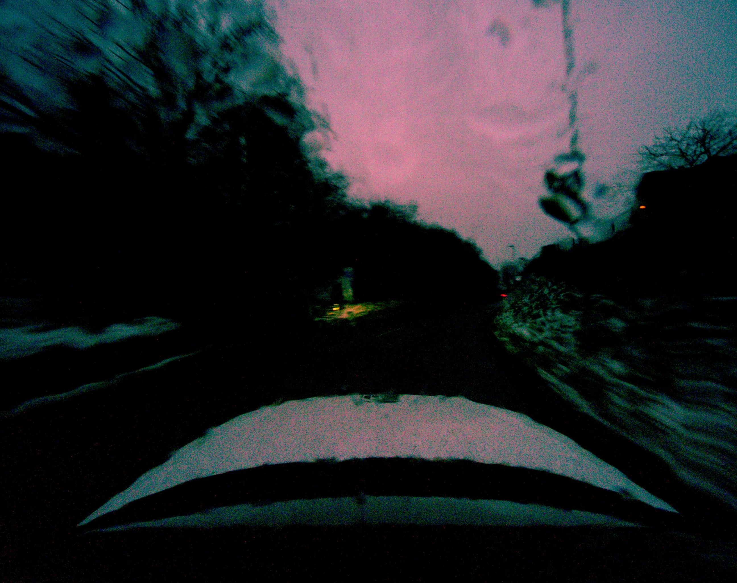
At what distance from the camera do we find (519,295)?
1807 cm

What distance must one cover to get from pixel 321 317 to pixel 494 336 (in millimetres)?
10153

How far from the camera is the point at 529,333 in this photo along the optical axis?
23.7ft

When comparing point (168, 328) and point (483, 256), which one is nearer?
point (168, 328)

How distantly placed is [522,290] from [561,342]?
14.5 m

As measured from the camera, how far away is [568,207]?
19.0ft

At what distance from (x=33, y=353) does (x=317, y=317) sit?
11183 mm

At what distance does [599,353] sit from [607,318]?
1588mm

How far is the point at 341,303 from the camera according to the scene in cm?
1500

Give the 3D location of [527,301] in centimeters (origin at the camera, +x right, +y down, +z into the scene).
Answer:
(747, 58, 1343)

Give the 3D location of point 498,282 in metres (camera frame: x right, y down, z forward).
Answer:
(17.25, -0.96, 38.19)

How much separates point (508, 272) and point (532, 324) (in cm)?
3243

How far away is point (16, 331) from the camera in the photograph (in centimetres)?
513

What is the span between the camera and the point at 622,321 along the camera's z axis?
5.22 meters

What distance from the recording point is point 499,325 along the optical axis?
953cm

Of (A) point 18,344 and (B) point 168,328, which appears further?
(B) point 168,328

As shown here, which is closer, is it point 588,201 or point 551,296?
point 588,201

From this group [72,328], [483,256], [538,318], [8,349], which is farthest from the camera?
[483,256]

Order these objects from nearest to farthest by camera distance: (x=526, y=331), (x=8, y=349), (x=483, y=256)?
(x=8, y=349) → (x=526, y=331) → (x=483, y=256)

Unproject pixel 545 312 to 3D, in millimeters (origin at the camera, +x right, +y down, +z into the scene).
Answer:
(5583, 723, 8974)

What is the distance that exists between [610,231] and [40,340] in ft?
60.2

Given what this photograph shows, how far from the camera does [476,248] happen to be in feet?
147

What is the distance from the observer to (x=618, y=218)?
11.3 meters
